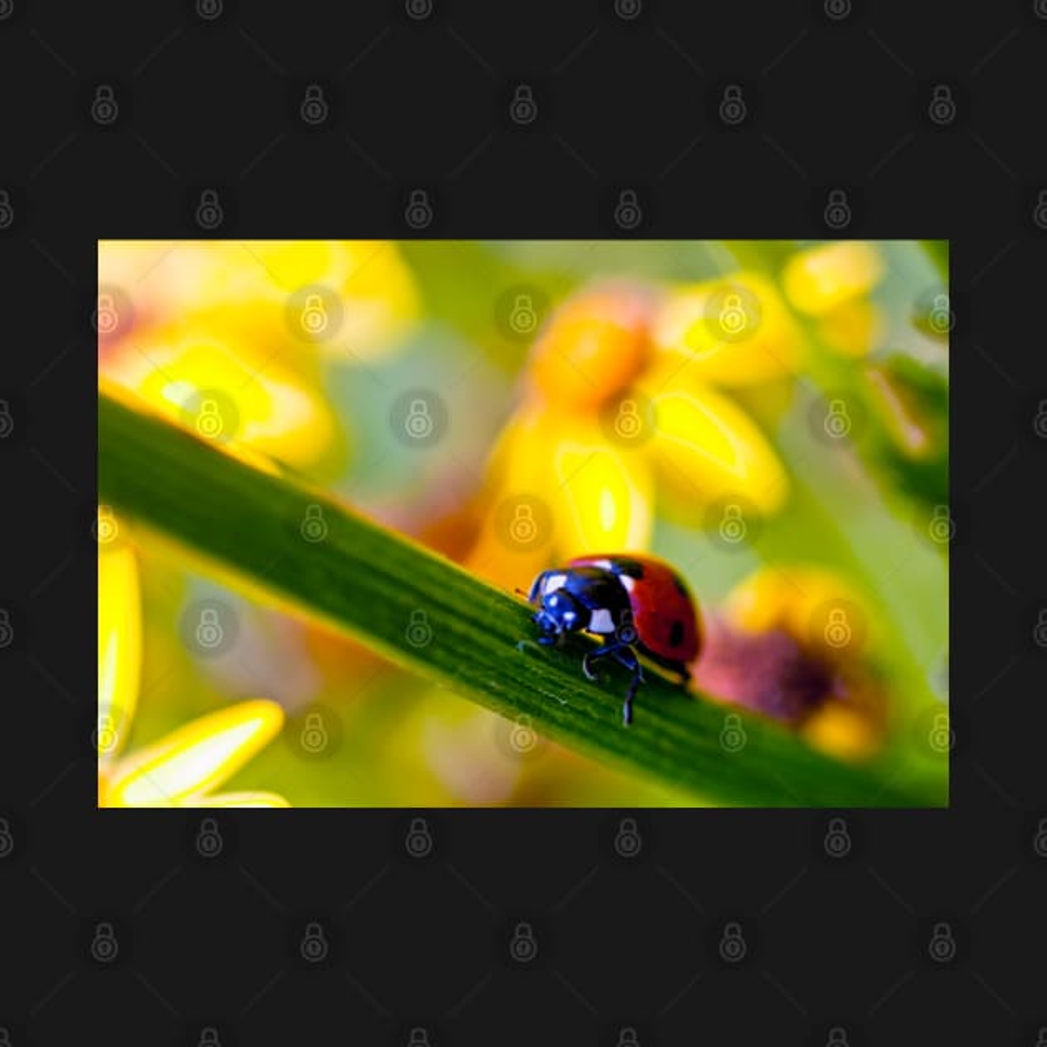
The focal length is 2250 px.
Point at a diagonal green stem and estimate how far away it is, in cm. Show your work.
Position in the image: (457, 620)
Opposite edges: (98, 441), (943, 800)
Size in the image = √((943 − 98)² + (800 − 441)²) = 918 px
True size ≈ 3.2 cm
Distance = focal length × true size / size in the image = 2250 × 3.2 / 918 = 7.8 cm
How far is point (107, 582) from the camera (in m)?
0.107
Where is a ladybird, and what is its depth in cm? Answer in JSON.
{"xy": [620, 614], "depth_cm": 9.8}
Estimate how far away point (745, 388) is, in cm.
11.0
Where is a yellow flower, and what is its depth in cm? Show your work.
Position in the image: (634, 422)
Opposite edges: (471, 565), (780, 299)
Size in the image = √((780 − 471)² + (565 − 299)²) = 408 px
True size ≈ 2.0 cm
Distance = focal length × true size / size in the image = 2250 × 2.0 / 408 = 11.0 cm
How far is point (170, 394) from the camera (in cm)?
10.9
